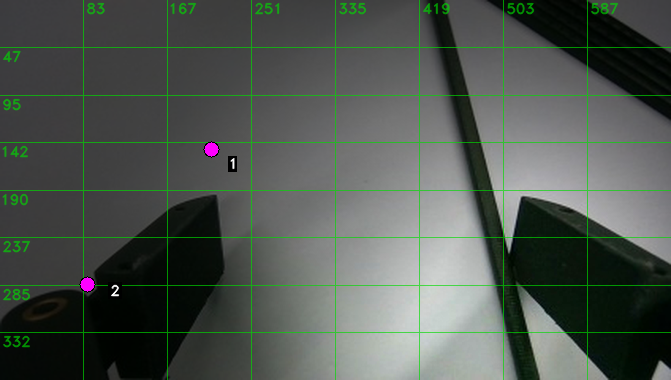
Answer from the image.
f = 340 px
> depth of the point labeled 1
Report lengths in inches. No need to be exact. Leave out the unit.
5
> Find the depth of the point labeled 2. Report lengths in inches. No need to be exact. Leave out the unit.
4
